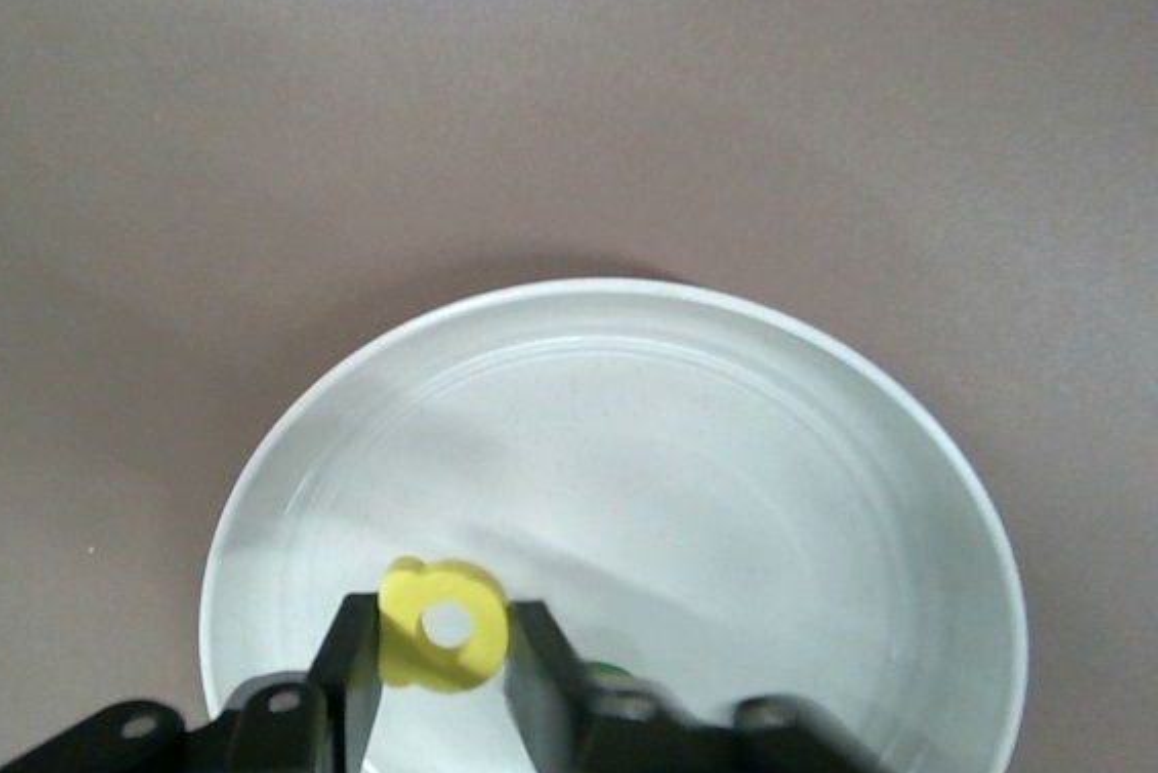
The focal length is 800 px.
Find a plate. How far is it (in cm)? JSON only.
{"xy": [740, 519], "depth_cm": 20.1}
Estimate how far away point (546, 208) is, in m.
0.193
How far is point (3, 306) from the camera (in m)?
0.212
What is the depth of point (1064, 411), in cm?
19.3
